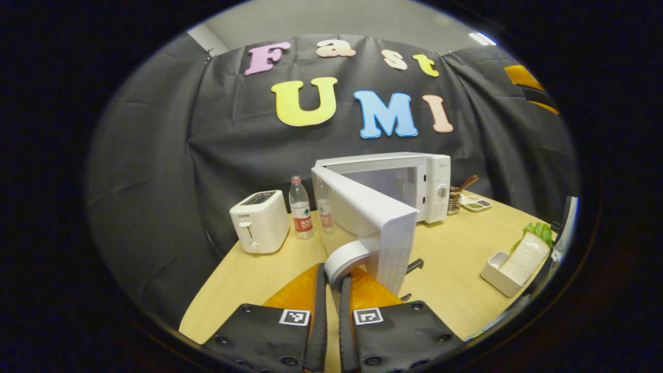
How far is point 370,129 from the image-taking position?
0.831 meters

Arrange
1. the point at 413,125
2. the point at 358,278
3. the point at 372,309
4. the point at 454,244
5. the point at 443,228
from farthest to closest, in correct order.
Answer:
the point at 413,125, the point at 443,228, the point at 454,244, the point at 358,278, the point at 372,309

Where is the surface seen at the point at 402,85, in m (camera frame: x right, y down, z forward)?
(0.458, -0.768, 0.800)

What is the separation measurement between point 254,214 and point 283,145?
0.462m

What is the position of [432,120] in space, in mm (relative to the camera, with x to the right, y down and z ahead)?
(663, -513, 858)

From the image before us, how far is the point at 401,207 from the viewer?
12.1cm

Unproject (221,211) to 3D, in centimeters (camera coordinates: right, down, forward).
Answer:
(-60.4, 13.8, 75.6)

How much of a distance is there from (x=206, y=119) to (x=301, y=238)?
0.872m

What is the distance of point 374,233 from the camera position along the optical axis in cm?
11.5

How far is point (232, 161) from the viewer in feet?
2.374

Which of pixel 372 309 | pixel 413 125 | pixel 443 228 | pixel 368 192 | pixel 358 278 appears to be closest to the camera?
pixel 372 309

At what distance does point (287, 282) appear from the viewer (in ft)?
1.124

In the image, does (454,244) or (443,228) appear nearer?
(454,244)

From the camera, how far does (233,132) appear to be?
69.8 centimetres

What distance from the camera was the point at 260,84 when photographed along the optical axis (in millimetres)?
686

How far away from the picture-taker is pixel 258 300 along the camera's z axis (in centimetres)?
27.0

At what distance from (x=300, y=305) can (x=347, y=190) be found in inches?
5.42

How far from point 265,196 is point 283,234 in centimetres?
16.7

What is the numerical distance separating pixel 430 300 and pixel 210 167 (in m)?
1.044

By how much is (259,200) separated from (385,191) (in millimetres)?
453

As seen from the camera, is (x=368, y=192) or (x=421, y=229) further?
(x=421, y=229)

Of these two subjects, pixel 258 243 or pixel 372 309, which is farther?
pixel 258 243

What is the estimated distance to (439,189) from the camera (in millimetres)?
479
